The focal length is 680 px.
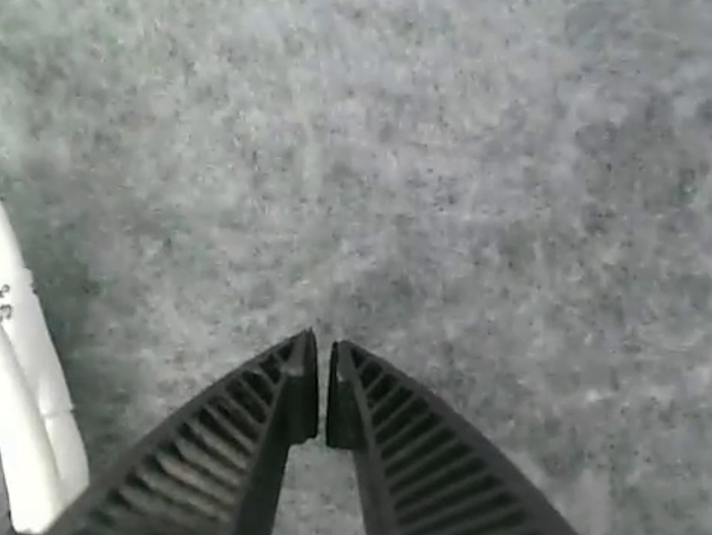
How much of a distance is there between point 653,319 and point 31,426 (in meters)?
0.121

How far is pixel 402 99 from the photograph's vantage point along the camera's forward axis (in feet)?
0.484

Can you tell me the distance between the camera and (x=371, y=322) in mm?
145

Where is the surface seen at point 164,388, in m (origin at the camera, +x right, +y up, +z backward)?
(-0.040, -0.026, -0.147)

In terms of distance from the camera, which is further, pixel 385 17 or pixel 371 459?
pixel 385 17

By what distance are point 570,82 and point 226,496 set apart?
0.109 meters

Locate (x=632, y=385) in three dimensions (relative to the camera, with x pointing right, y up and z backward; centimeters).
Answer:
(5.7, -2.4, -14.1)

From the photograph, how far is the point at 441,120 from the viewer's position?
0.481ft

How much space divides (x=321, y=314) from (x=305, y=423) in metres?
0.028

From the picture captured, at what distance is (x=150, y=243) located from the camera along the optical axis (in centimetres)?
14.8

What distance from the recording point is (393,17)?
0.149m

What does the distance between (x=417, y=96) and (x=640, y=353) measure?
0.072m

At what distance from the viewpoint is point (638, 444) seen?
0.462ft

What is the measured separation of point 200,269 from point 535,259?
0.234 ft

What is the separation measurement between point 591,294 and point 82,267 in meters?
0.109

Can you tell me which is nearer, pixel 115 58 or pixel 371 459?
pixel 371 459

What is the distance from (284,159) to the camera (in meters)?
0.148

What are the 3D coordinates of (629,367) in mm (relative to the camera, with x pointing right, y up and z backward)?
(57, -21, -142)

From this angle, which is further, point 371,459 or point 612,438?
point 612,438

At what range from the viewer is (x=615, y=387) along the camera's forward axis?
142 mm

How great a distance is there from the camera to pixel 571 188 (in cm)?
14.4
